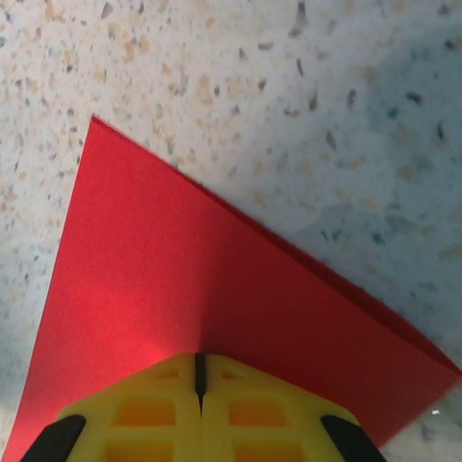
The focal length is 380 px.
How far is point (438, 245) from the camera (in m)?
0.064
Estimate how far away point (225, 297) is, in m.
0.089
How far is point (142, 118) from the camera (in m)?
0.087
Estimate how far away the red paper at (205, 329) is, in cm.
10.2
